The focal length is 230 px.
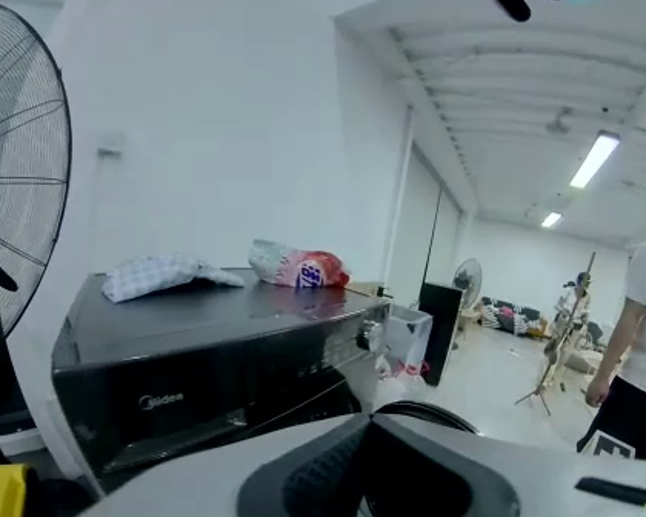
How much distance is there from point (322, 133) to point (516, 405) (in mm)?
2814

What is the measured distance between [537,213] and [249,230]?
5.368 metres

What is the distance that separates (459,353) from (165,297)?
3.417 metres

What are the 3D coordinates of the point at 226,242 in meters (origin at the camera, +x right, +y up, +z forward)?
(-0.418, 0.077, 1.019)

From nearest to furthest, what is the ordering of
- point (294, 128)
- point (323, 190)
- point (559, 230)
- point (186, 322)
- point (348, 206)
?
point (186, 322) → point (294, 128) → point (323, 190) → point (348, 206) → point (559, 230)

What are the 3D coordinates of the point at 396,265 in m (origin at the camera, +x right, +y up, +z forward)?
(0.808, -0.064, 2.504)

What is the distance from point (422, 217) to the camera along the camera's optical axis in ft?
9.577

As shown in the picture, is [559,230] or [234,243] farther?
[559,230]

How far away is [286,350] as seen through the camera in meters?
0.311

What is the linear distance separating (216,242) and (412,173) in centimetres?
232.3

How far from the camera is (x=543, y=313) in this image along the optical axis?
11.523 ft

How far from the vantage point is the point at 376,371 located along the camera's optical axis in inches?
20.28

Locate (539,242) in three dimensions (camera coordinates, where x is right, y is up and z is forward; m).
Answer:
(4.603, 0.566, 3.768)

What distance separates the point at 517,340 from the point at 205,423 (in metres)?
5.058

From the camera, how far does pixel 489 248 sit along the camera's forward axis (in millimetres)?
4417

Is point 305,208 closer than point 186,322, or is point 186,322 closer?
point 186,322

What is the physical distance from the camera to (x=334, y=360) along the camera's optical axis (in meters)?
0.388

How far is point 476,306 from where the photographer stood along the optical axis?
433.2 centimetres

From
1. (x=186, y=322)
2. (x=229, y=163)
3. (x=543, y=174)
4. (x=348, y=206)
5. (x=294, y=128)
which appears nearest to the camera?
(x=186, y=322)

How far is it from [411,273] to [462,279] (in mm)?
1007

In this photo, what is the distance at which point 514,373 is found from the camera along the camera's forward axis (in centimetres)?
208.0

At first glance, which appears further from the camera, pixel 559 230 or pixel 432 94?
pixel 559 230

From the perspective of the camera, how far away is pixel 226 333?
27.0 cm
